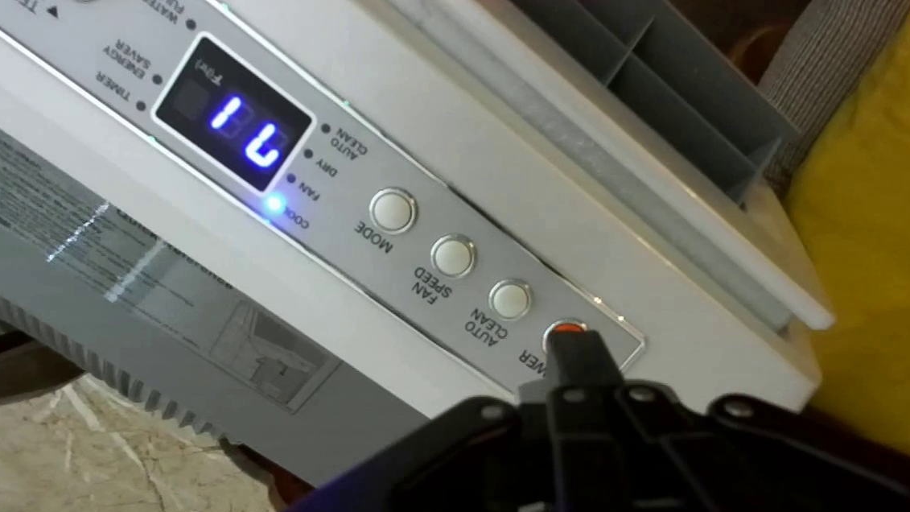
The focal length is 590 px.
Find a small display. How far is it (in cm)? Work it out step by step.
Location: (240, 121)
Opposite edges: (205, 152), (259, 77)
Span in the image = sqrt((259 - 205)^2 + (152 - 77)^2) = 92 px
Physical span ≈ 3.0 cm
Distance from the camera = focal length * physical span / span in the image = 590 * 3.0 / 92 = 19.2 cm
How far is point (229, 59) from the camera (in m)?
0.181
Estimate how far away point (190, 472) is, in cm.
61.1
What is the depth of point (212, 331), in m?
0.252
